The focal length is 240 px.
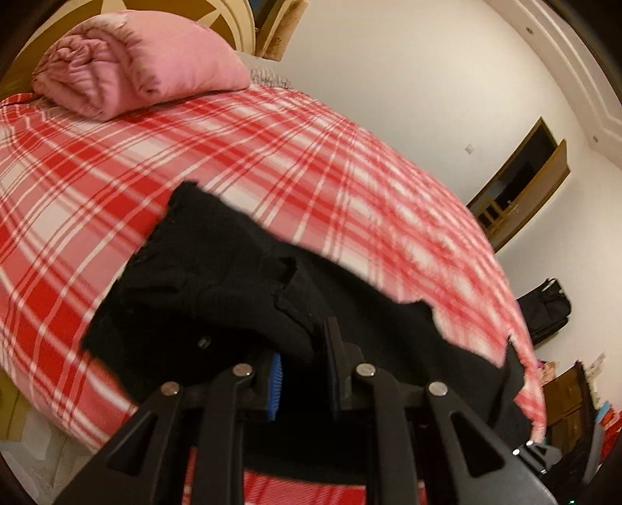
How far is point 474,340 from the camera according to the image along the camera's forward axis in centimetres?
35.8

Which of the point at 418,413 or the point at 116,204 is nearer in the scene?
the point at 418,413

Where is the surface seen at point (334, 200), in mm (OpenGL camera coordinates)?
(52, 110, -394)

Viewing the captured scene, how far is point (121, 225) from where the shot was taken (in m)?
0.18

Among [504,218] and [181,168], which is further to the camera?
[504,218]

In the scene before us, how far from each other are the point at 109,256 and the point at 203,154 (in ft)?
0.69

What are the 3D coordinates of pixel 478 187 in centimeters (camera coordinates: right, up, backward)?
(191.2, 85.2, -199.5)

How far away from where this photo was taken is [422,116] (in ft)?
5.46

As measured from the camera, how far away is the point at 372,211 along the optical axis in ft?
1.47

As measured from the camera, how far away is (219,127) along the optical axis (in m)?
0.39

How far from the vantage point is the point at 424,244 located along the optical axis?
0.50 meters

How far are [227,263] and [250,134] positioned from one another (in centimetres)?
37.5

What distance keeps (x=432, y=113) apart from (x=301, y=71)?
122.6 centimetres

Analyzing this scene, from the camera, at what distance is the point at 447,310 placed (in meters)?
0.37

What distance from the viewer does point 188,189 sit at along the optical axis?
0.627 feet

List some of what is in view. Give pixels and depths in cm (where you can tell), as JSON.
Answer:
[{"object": "folded pink quilt", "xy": [132, 62]}, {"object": "bed", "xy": [241, 155], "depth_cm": 34.6}]

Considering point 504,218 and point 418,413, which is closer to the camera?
point 418,413

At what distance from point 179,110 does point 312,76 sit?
1.70m
